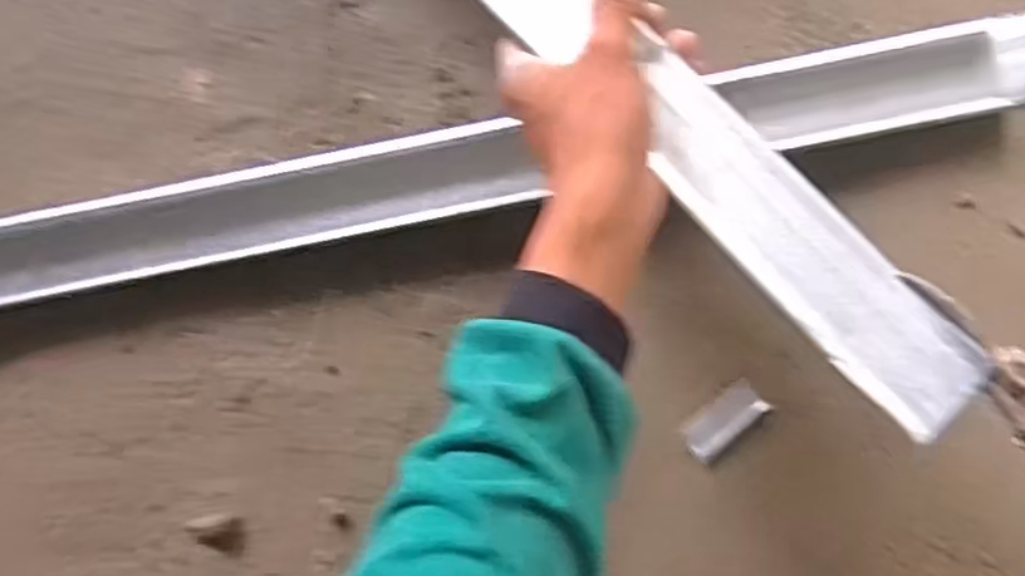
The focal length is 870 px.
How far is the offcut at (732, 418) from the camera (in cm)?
48.6
